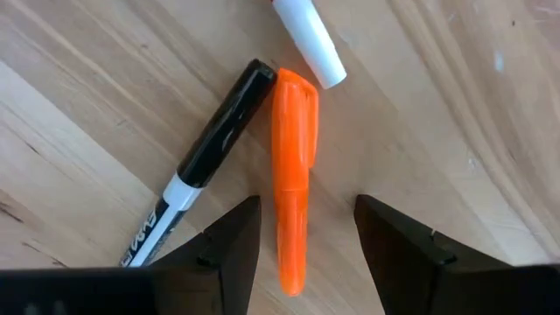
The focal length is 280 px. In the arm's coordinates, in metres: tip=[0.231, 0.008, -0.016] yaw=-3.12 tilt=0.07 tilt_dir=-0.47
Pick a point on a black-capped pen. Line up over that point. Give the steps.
Black-capped pen: at (210, 157)
Going straight down, the gripper lands at: (312, 205)
Gap right in the image ≈ -0.035 m
Gap up in the image ≈ 0.023 m
Image right, in the arm's axes = (cos(yaw), sin(yaw)) = (cos(-3.12), sin(-3.12)) = (-1.000, -0.022)
Image up, in the arm's axes = (-sin(yaw), cos(yaw)) = (0.022, -1.000)
Move = gap right * image right + gap up * image up = -0.035 * (-1.000, -0.022) + 0.023 * (0.022, -1.000) = (0.036, -0.022) m
New position = tip + move = (0.231, 0.008) + (0.036, -0.022) = (0.267, -0.014) m
Distance to move = sqrt(0.036^2 + (-0.022)^2) = 0.042 m
Lined up to begin with (within 0.02 m)? 0.042 >= 0.02, so no
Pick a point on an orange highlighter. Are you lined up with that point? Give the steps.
Orange highlighter: at (293, 175)
Going straight down, the gripper lands at: (312, 205)
Gap right in the image ≈ -0.007 m
Gap up in the image ≈ 0.016 m
Image right, in the arm's axes = (cos(yaw), sin(yaw)) = (cos(-3.12), sin(-3.12)) = (-1.000, -0.022)
Image up, in the arm's axes = (-sin(yaw), cos(yaw)) = (0.022, -1.000)
Move = gap right * image right + gap up * image up = -0.007 * (-1.000, -0.022) + 0.016 * (0.022, -1.000) = (0.007, -0.016) m
New position = tip + move = (0.231, 0.008) + (0.007, -0.016) = (0.238, -0.008) m
Distance to move = sqrt(0.007^2 + (-0.016)^2) = 0.017 m
Lined up (within 0.02 m)? 0.017 < 0.02, so yes
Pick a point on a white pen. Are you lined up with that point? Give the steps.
White pen: at (305, 39)
Going straight down, the gripper lands at: (312, 205)
Gap right in the image ≈ -0.004 m
Gap up in the image ≈ 0.059 m
Image right, in the arm's axes = (cos(yaw), sin(yaw)) = (cos(-3.12), sin(-3.12)) = (-1.000, -0.022)
Image up, in the arm's axes = (-sin(yaw), cos(yaw)) = (0.022, -1.000)
Move = gap right * image right + gap up * image up = -0.004 * (-1.000, -0.022) + 0.059 * (0.022, -1.000) = (0.005, -0.059) m
New position = tip + move = (0.231, 0.008) + (0.005, -0.059) = (0.236, -0.051) m
Distance to move = sqrt(0.005^2 + (-0.059)^2) = 0.059 m
Lined up (within 0.02 m)? 0.059 >= 0.02, so no
